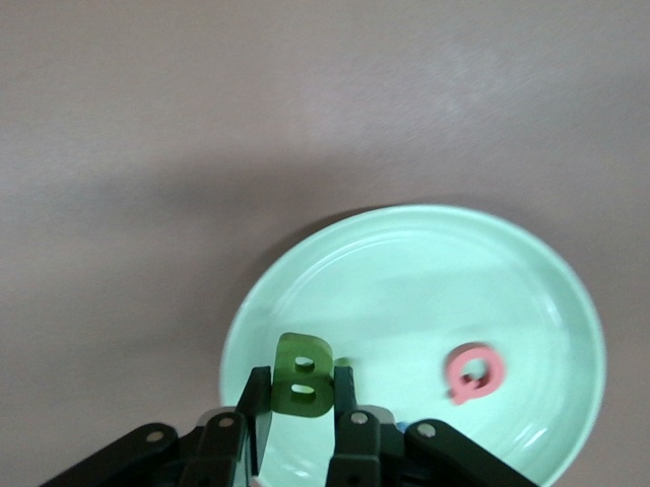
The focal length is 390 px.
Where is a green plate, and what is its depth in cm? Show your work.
Position in the image: (400, 284)
Edge pixels: (257, 283), (604, 372)
Apparent size = √((604 − 257)² + (372 − 283)²) = 358 px
Physical size ≈ 18.2 cm
Distance = focal length × physical size ÷ apparent size = 390 × 18.2 ÷ 358 = 19.8 cm
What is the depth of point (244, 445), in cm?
10.8
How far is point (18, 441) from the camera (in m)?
0.25
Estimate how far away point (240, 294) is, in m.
0.22
